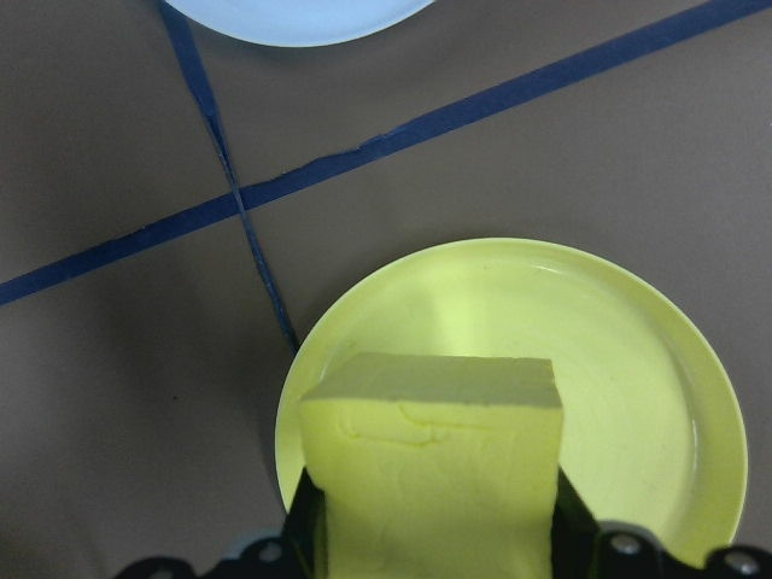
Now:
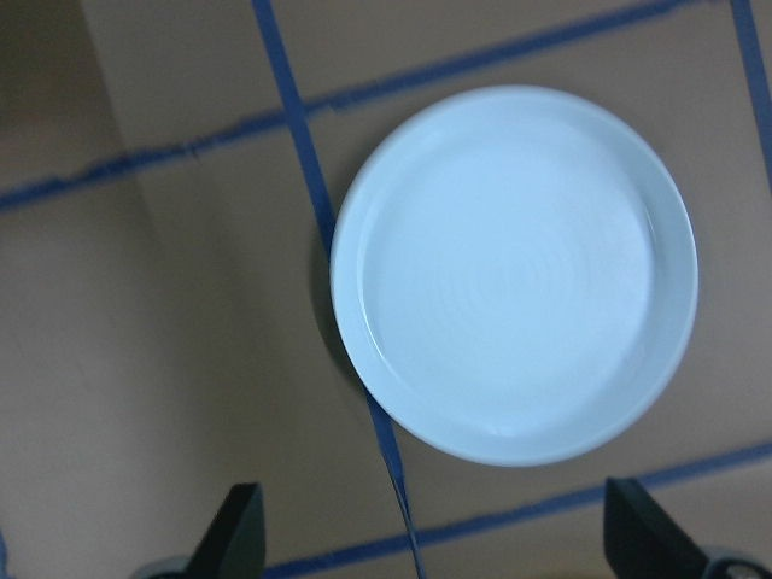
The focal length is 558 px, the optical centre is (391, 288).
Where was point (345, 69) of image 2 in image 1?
out of view
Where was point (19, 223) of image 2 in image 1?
out of view
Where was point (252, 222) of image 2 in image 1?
out of view
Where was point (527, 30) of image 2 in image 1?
out of view
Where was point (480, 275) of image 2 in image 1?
out of view
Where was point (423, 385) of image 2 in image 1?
out of view
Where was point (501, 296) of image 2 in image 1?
out of view
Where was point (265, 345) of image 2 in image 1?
out of view
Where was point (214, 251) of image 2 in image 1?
out of view
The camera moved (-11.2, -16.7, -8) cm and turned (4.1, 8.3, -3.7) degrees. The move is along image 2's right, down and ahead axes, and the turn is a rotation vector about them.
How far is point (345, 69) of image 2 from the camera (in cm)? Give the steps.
Same point in image 1: out of view, so can't triangulate
Estimated depth ≈ 30.2 cm
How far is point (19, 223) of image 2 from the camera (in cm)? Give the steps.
Same point in image 1: out of view, so can't triangulate
Estimated depth ≈ 31.3 cm
